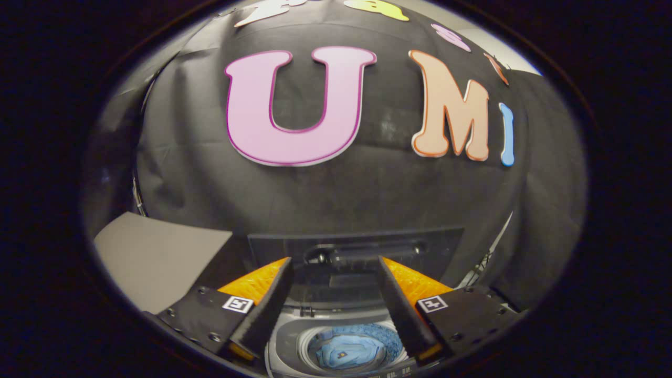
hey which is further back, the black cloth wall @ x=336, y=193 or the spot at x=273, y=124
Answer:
The black cloth wall @ x=336, y=193.
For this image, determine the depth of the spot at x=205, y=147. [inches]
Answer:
About 11.2 inches.
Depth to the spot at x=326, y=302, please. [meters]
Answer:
About 0.273 meters.
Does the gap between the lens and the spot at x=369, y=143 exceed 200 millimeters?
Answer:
Yes.
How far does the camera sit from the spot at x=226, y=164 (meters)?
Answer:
About 0.311 meters.
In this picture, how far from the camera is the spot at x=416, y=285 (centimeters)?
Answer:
About 9.1 centimeters.
